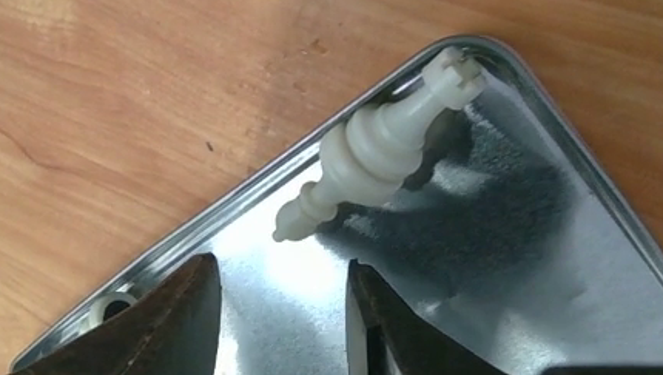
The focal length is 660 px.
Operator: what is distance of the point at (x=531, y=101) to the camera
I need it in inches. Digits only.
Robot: 5.3
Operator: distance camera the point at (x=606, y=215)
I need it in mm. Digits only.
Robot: 138
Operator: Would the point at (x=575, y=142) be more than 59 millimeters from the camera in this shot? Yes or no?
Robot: yes
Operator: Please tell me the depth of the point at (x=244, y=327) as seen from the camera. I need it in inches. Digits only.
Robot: 7.1
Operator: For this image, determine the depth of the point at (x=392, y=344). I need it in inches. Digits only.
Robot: 3.6
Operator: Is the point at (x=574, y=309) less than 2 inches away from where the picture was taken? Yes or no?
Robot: no
